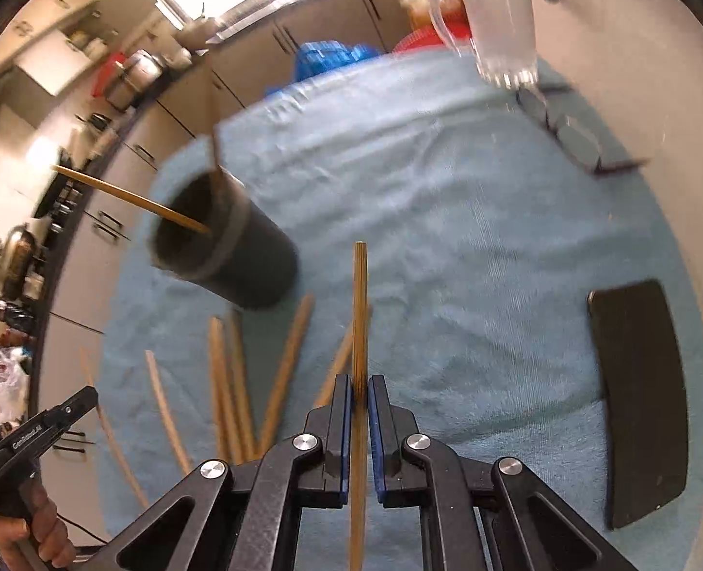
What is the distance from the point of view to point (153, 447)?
234 millimetres

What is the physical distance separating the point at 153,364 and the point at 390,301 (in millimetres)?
270

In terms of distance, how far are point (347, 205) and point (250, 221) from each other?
9.8cm

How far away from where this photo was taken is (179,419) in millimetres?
234

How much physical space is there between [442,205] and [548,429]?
178 mm

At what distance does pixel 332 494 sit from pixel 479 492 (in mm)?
38

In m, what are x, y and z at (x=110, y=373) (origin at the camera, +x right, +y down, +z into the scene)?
(-0.347, 0.118, 0.309)

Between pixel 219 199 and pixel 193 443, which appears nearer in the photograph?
pixel 219 199

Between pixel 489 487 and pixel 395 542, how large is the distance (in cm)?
13.6

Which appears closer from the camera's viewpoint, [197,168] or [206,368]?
[206,368]

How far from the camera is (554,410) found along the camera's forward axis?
138 mm

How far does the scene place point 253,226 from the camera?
19.0cm

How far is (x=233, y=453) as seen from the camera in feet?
0.648

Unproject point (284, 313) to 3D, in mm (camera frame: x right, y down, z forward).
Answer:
(-54, 22, 236)

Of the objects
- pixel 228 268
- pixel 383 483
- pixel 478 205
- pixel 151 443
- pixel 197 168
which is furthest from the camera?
pixel 197 168

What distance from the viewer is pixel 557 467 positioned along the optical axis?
12.2cm

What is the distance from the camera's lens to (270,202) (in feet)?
0.978

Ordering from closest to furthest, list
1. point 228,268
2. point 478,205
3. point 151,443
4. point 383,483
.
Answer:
point 383,483 < point 228,268 < point 478,205 < point 151,443

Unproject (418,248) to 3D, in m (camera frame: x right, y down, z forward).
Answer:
(0.049, -0.028, 0.216)

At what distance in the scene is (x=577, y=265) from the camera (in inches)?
6.52

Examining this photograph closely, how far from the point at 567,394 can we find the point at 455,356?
8.0 cm

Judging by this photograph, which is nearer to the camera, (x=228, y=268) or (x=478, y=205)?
(x=228, y=268)

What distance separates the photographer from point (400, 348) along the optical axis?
191 mm
